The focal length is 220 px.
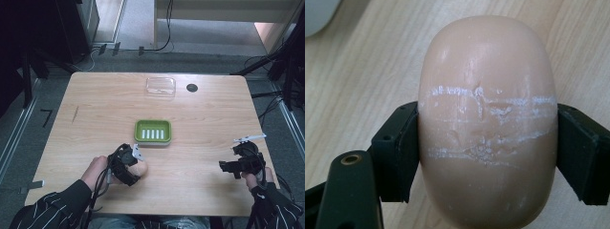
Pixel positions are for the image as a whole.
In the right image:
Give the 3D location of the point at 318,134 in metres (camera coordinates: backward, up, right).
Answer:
(-0.127, -0.012, -0.081)

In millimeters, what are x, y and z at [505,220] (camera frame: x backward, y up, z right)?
(-79, -39, 18)

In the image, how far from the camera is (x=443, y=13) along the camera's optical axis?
0.124m

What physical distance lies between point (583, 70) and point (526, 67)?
6.1 centimetres

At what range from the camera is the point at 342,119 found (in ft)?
0.414

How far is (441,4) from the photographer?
0.124 m

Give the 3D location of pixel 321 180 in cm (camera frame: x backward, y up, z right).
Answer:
(-12.6, -3.9, -7.9)

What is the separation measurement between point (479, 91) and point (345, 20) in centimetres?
10.1

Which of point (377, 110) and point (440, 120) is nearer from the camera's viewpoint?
point (440, 120)

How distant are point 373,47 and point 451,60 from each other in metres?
0.067

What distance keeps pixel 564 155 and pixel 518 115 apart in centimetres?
2.6

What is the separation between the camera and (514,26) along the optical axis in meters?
0.084

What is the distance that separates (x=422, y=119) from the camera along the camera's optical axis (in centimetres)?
8.6

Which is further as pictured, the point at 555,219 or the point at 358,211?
the point at 555,219

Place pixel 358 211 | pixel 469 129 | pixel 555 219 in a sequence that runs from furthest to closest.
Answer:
1. pixel 555 219
2. pixel 469 129
3. pixel 358 211

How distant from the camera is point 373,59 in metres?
0.126

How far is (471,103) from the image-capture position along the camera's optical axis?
0.252 feet

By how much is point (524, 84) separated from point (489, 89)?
0.013 meters

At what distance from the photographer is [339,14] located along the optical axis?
0.418 ft

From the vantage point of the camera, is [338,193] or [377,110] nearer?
[338,193]

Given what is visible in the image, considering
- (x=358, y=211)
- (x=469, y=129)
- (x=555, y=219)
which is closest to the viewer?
(x=358, y=211)

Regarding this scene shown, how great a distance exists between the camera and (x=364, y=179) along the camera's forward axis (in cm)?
6.1
